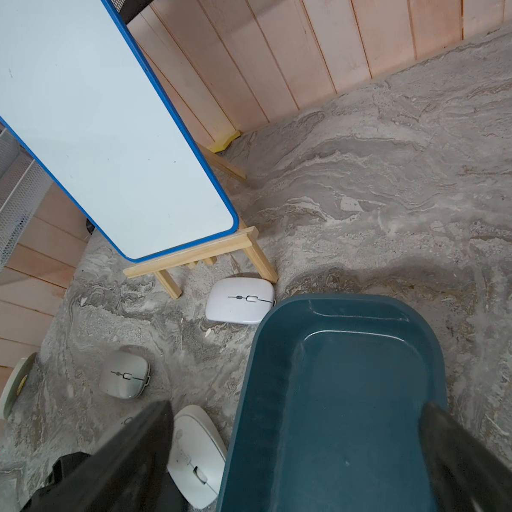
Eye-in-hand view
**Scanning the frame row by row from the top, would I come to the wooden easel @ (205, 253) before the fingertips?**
Yes.

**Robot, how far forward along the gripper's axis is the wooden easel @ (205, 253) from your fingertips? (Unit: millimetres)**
About 254 millimetres along the axis.

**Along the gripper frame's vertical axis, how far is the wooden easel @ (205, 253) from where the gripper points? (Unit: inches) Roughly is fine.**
You'd move 3 inches down.

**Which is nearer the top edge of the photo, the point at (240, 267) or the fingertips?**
The point at (240, 267) is nearer the top of the photo than the fingertips.

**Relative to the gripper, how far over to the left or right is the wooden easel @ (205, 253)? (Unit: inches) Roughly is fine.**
Close to 4 inches left.

